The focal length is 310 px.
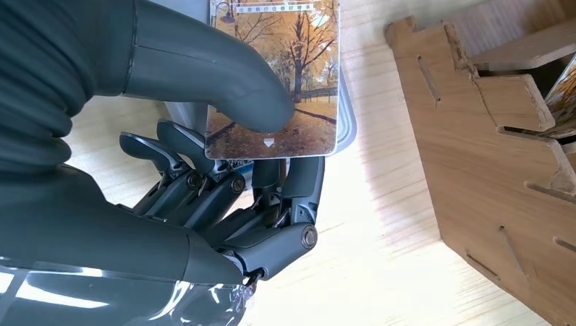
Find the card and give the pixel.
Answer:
[284,63]

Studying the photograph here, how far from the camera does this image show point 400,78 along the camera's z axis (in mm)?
208

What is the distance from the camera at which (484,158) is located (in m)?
0.156

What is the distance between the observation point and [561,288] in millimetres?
140

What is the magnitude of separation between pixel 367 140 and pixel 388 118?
2.0 centimetres

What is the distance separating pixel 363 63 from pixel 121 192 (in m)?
0.183

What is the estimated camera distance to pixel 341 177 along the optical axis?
8.60 inches

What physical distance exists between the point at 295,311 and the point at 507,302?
192 mm

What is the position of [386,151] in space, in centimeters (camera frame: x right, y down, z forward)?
(6.9, -0.8, 21.9)

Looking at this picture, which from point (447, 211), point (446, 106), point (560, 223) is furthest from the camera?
point (447, 211)

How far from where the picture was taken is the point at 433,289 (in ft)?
0.828

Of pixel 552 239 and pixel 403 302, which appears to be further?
pixel 403 302

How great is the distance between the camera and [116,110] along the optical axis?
199mm

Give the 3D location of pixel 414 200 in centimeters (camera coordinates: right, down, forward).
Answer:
(9.4, 2.8, 23.1)

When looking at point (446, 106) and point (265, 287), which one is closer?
point (446, 106)

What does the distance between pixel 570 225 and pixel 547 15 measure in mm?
140

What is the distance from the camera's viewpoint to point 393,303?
0.812 ft

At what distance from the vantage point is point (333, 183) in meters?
0.218
